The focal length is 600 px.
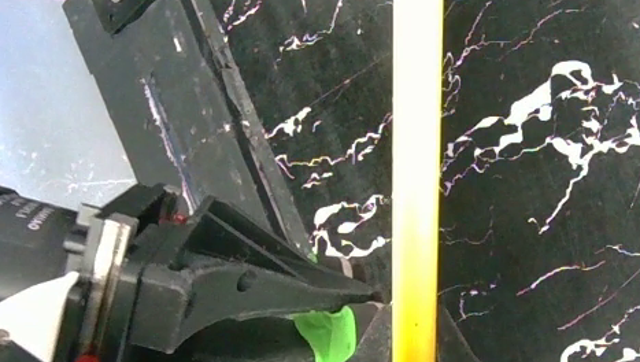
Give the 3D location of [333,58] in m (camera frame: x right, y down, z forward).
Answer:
(0.010, -0.076, 0.384)

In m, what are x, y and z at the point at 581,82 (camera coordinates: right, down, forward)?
(0.131, -0.050, 0.287)

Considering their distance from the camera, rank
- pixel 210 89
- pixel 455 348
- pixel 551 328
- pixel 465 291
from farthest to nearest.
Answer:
pixel 210 89 > pixel 465 291 > pixel 551 328 > pixel 455 348

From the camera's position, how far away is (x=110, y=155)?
1.788 ft

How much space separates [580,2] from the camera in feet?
0.93

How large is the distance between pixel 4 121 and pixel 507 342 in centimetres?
54.1

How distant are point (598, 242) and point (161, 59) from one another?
35.0 centimetres

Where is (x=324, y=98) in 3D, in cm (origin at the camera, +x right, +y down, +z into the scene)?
(0.4, -5.2, 39.3)

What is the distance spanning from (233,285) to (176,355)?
0.04 metres

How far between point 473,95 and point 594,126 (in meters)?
0.07

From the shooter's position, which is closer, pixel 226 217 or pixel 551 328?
pixel 226 217

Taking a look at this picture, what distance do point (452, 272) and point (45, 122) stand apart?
1.402 feet

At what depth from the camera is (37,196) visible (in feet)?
2.07

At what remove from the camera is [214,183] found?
18.47 inches

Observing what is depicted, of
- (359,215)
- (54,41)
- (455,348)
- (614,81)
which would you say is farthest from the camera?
(54,41)

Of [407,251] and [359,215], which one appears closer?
[407,251]

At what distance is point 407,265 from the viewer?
0.08m

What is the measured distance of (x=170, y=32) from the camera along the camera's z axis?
0.48 metres

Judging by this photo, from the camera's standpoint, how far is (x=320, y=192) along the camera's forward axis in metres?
0.41

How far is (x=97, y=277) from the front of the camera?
17.1 centimetres

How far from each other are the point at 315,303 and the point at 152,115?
313mm

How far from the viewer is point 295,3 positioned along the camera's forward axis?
0.40 m
